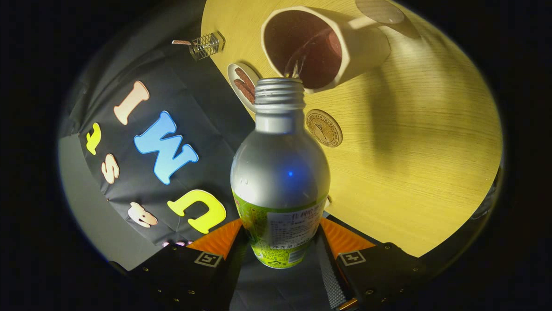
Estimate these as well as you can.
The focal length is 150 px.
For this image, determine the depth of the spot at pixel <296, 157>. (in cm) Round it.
8 cm
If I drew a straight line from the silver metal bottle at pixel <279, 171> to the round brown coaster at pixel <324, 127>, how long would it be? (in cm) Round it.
28 cm
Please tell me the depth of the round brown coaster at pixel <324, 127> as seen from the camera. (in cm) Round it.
32 cm
